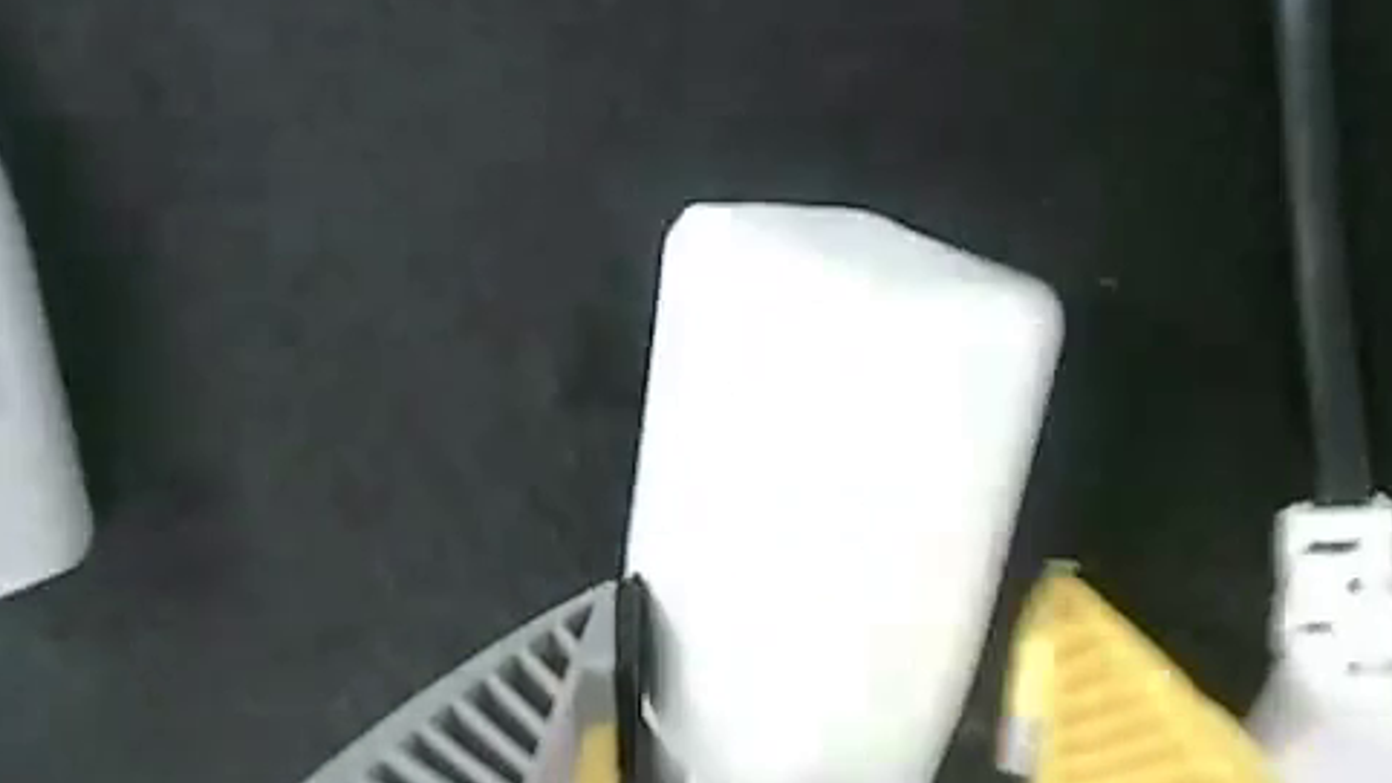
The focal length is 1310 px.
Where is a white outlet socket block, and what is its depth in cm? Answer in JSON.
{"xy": [833, 530], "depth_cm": 10.9}
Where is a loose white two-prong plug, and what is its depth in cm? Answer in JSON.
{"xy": [1367, 732], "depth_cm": 11.5}
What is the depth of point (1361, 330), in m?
0.119
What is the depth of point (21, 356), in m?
0.127
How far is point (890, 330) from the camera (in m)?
0.104
